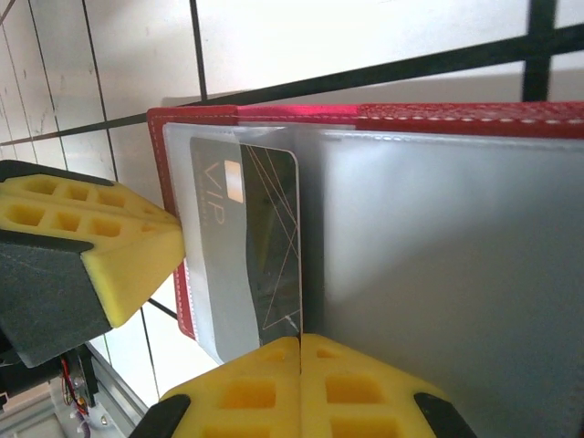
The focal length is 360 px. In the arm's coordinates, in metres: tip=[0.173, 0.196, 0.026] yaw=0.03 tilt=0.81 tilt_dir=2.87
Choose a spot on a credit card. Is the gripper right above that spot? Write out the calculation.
Credit card: pixel (275, 247)
Spot straight below the gripper: (327, 338)
Gap right in the image ≈ -0.012 m
Gap up in the image ≈ 0.026 m
Image right, in the arm's axes = (cos(yaw), sin(yaw)) = (cos(0.03), sin(0.03)) = (1.000, 0.030)
Image up, in the arm's axes = (-sin(yaw), cos(yaw)) = (-0.030, 1.000)
Move = gap right · image right + gap up · image up = -0.012 · (1.000, 0.030) + 0.026 · (-0.030, 1.000) = (-0.013, 0.026) m
Target = tip + move = (0.173, 0.196) + (-0.013, 0.026) = (0.160, 0.222) m
Distance to move = √((-0.013)² + 0.026²) = 0.029 m
Lined up (within 0.02 m)? 0.029 ≥ 0.02, so no
